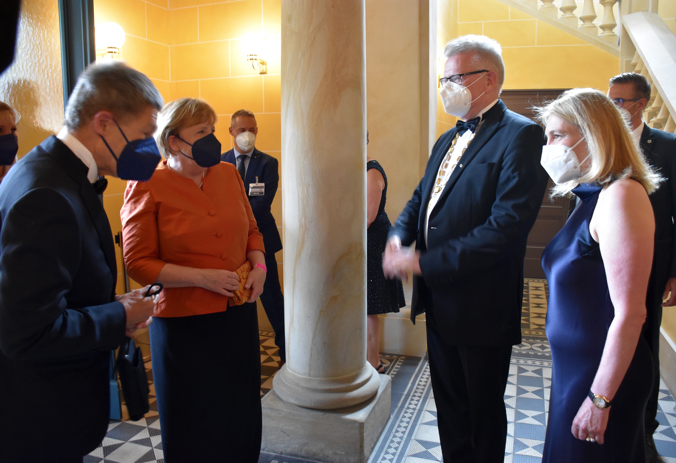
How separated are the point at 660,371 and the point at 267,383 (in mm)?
3093

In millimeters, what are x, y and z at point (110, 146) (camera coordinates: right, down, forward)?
(-656, -245, 1400)

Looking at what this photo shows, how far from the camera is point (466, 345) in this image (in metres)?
1.96

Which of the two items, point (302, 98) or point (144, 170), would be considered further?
point (302, 98)

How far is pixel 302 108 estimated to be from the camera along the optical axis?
2422 millimetres

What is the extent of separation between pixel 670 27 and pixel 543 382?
4.51m

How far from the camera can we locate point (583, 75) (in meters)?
6.30

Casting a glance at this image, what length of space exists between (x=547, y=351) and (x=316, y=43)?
3526 mm

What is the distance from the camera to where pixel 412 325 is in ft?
13.9

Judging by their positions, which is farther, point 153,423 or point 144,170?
point 153,423

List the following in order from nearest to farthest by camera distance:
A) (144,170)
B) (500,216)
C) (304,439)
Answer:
(144,170)
(500,216)
(304,439)

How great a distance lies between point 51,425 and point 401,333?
3.25 m

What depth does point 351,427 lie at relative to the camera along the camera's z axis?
8.30 ft

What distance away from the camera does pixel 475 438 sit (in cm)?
202

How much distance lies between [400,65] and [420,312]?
8.16ft

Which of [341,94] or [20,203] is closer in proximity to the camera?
[20,203]

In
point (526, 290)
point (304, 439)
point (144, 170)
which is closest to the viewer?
point (144, 170)

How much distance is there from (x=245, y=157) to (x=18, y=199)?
124 inches

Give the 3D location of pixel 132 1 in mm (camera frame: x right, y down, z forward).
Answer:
(-1841, -2067, 4371)

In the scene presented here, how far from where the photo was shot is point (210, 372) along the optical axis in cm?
197

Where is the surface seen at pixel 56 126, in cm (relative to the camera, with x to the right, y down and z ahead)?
(-166, -62, 287)

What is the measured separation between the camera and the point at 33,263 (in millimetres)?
1157

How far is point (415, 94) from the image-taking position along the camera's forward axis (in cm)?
397
